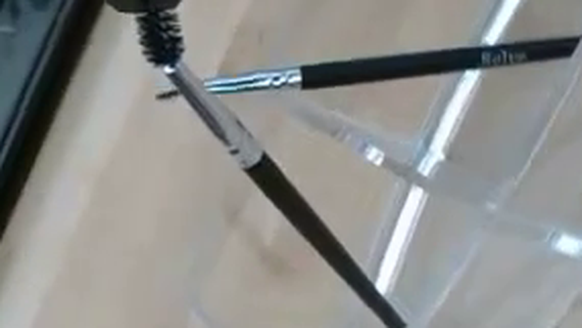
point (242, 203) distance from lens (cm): 26.9
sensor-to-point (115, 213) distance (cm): 32.0
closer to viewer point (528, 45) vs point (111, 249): point (528, 45)
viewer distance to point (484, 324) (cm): 20.2
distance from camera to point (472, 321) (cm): 20.4
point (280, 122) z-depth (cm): 26.5
